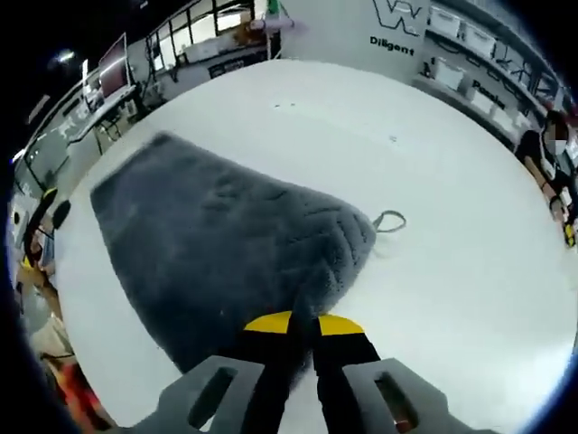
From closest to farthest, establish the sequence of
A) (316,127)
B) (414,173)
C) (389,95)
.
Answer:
(414,173), (316,127), (389,95)

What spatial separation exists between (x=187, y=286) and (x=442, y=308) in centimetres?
23.0

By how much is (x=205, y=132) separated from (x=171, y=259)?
0.25 metres

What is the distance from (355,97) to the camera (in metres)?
0.36

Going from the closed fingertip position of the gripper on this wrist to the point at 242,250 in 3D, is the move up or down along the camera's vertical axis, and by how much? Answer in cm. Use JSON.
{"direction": "up", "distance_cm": 3.7}

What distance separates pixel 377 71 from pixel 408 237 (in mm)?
2461

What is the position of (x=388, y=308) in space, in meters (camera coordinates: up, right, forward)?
(-0.071, 0.077, 0.141)

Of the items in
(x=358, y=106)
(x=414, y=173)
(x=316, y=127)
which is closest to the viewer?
(x=414, y=173)

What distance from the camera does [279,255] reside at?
0.13 m

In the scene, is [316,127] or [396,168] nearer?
[396,168]

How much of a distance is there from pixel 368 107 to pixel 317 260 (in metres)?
0.38

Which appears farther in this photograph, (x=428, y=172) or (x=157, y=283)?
(x=428, y=172)

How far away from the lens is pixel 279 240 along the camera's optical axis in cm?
13.5

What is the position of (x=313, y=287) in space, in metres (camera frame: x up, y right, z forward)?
(-0.037, 0.009, 0.110)

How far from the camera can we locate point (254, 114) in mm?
305

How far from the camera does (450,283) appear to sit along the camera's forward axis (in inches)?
5.82

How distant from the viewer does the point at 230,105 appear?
13.40 inches

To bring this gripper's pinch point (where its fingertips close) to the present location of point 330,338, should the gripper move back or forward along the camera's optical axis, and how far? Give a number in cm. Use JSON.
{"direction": "back", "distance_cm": 5.0}

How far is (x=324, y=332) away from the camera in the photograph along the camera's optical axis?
0.273ft

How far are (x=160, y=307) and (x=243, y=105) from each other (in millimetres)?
390

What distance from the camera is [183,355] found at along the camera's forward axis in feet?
0.33

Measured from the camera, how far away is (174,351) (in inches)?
4.01

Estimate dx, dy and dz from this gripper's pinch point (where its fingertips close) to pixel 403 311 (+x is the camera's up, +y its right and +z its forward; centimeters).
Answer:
(-2.0, 8.0, 1.1)

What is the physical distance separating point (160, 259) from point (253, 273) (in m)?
0.09

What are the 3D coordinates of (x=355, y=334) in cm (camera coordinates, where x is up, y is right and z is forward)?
(-5.3, 2.7, 8.0)

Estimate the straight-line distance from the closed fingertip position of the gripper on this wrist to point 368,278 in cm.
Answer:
5.6

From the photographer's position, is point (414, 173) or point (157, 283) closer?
point (157, 283)
